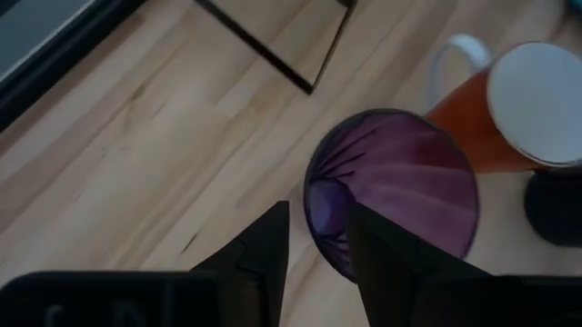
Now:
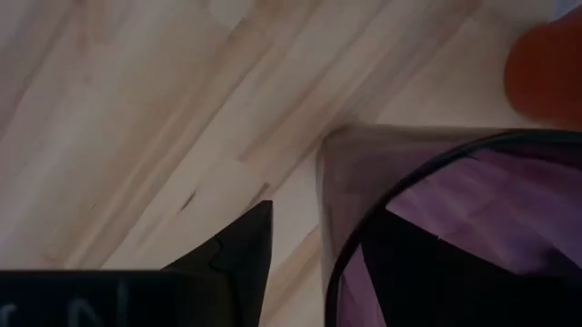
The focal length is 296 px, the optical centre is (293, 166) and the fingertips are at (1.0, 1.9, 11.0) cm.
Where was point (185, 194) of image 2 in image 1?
[189, 237]
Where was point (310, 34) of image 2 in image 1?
[283, 122]
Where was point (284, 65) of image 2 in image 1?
[266, 141]
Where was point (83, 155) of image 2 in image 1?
[111, 203]
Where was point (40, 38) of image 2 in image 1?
[98, 122]
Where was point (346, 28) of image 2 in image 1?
[307, 118]
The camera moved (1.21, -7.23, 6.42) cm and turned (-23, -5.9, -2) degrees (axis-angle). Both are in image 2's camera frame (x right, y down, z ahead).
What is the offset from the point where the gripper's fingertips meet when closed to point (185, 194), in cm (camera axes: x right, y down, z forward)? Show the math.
In image 1: (189, 237)
Lens distortion: small
Without the rotation = (189, 237) rotated by (23, 5.9, 2) degrees = (223, 113)
Parallax in y = 113 - 194 = -81 px
Pixels from centre = 113 - 166 = -53 px
Depth = (focal length × move down - pixels from centre × move ahead) / parallax = (296 × (-7.23) - (-53) × 6.42) / (-81) = (-2140.08 - (-340.26)) / (-81) = -1799.82 / (-81) = 22.2 cm
Right of the camera = (x - centre x) × depth / focal length = (185 - 293) × 22.2 / 296 = -8.1 cm
Down from the camera = (y - centre y) × depth / focal length = (194 - 166) × 22.2 / 296 = 2.1 cm
From the fingertips = (right, down, depth) - fingertips = (-8.1, 2.1, 22.2) - (1.0, 1.9, 11.0) = (-9.1, 0.2, 11.2) cm
Is that point where the fingertips would close? no
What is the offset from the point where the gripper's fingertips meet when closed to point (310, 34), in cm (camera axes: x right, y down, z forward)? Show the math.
In image 1: (283, 122)
Lens distortion: small
Without the rotation = (283, 122) rotated by (23, 5.9, 2) degrees = (319, -15)
Parallax in y = -15 - 34 = -49 px
Pixels from centre = -15 - 166 = -181 px
Depth = (focal length × move down - pixels from centre × move ahead) / parallax = (296 × (-7.23) - (-181) × 6.42) / (-49) = (-2140.08 - (-1162.02)) / (-49) = -978.06 / (-49) = 20.0 cm
Right of the camera = (x - centre x) × depth / focal length = (310 - 293) × 20.0 / 296 = 1.1 cm
Down from the camera = (y - centre y) × depth / focal length = (34 - 166) × 20.0 / 296 = -8.9 cm
From the fingertips = (right, down, depth) - fingertips = (1.1, -8.9, 20.0) - (1.0, 1.9, 11.0) = (0.1, -10.8, 9.0) cm
Is that point where the fingertips would close? no
